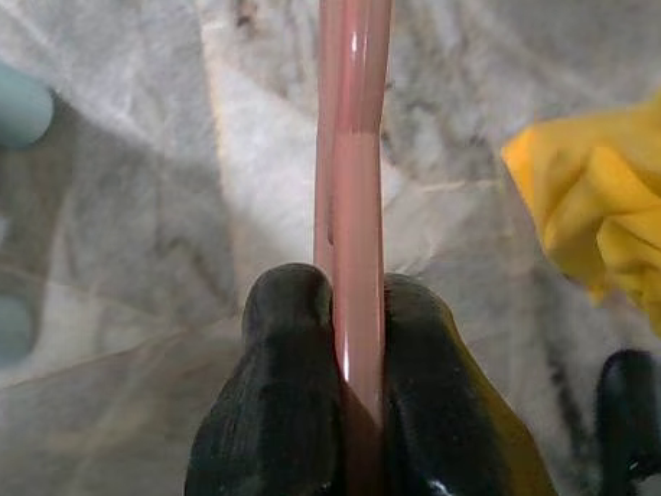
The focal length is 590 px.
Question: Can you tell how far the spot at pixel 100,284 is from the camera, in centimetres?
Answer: 69.0

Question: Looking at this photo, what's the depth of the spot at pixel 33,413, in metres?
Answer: 0.670

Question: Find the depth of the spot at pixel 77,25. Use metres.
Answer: 0.741

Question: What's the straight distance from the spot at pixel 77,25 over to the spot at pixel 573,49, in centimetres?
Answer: 62.9

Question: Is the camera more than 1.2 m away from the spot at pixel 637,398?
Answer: No.

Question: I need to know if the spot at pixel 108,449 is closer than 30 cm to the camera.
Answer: No.

